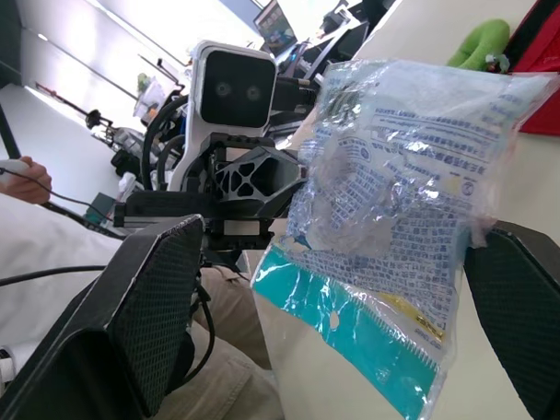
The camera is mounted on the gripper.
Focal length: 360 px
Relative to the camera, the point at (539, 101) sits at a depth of 3 inches.
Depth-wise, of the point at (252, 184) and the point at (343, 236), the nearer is the point at (343, 236).
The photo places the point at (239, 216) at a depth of 7 inches.
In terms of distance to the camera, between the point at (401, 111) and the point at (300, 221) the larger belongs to the point at (300, 221).
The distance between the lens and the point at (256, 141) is 8 inches.
